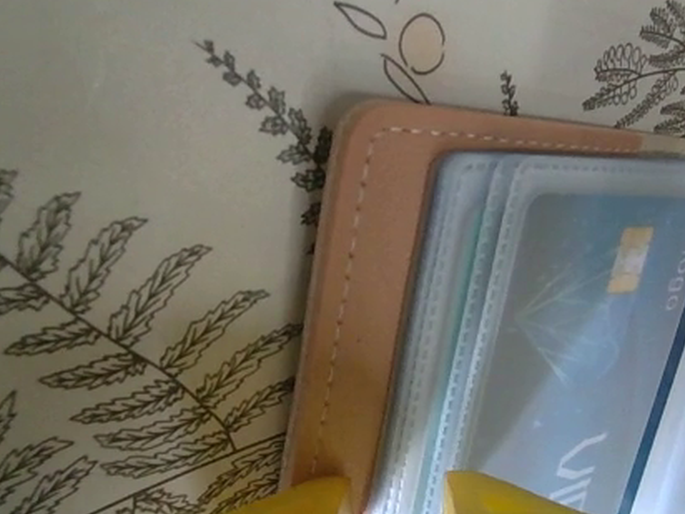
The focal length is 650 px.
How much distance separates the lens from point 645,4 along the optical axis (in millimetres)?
102

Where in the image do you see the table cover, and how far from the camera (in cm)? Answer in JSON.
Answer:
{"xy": [49, 69], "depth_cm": 6.0}

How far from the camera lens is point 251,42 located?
69 millimetres

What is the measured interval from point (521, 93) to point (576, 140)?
11 millimetres

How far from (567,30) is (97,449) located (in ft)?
0.277

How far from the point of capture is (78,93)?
0.062m

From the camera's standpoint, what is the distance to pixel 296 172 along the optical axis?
77mm

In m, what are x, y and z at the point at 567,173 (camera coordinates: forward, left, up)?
(0.091, -0.032, 0.012)

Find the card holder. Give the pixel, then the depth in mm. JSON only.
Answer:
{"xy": [346, 285], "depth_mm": 81}

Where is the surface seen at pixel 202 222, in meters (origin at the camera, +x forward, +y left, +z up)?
(0.072, 0.015, 0.004)

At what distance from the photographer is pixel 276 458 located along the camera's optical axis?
8.9 centimetres

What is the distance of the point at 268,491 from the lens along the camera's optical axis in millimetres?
91

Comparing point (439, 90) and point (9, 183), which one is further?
point (439, 90)

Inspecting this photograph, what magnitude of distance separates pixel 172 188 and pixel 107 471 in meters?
0.034

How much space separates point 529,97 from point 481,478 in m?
0.055

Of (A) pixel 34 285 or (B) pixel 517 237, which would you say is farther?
(B) pixel 517 237

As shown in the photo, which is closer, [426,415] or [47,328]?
[47,328]

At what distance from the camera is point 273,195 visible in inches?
3.00

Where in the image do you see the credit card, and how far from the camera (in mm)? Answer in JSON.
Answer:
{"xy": [597, 350], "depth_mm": 109}

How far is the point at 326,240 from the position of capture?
0.078 m
